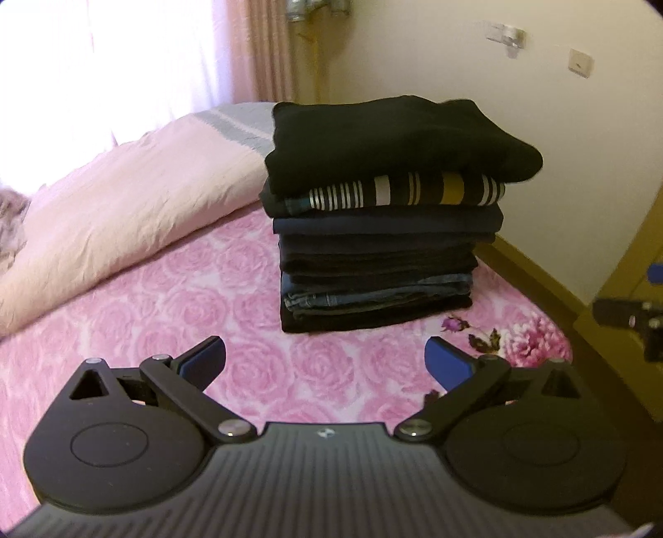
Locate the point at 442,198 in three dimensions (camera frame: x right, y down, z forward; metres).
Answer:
(0.140, -0.092, 0.364)

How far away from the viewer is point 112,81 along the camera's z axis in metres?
0.83

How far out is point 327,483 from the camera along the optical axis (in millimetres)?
48

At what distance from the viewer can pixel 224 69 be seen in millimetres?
1091

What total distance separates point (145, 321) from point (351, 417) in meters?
0.41

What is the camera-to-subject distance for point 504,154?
32.5cm

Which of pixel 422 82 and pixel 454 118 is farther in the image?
pixel 422 82

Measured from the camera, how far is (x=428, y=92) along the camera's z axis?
120.7 centimetres

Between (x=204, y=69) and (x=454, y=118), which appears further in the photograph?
(x=204, y=69)

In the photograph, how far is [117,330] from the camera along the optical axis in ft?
1.62

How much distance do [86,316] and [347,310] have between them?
55.5 centimetres

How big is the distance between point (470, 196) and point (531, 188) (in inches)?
38.02

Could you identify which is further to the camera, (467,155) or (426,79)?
(426,79)

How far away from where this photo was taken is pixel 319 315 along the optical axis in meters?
0.49

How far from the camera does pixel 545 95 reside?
81.4cm

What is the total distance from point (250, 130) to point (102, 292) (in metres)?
0.59

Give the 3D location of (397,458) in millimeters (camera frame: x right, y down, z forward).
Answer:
(14, 38, 54)
